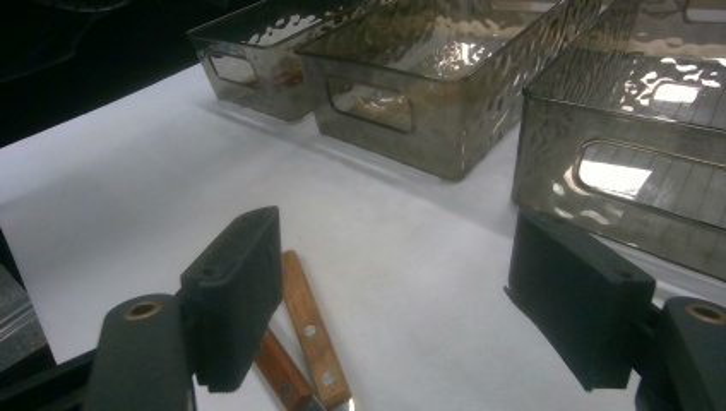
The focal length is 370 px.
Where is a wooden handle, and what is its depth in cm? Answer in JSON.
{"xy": [326, 370], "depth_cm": 16.6}
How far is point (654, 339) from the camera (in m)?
0.06
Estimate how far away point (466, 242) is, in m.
0.22
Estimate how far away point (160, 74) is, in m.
0.57
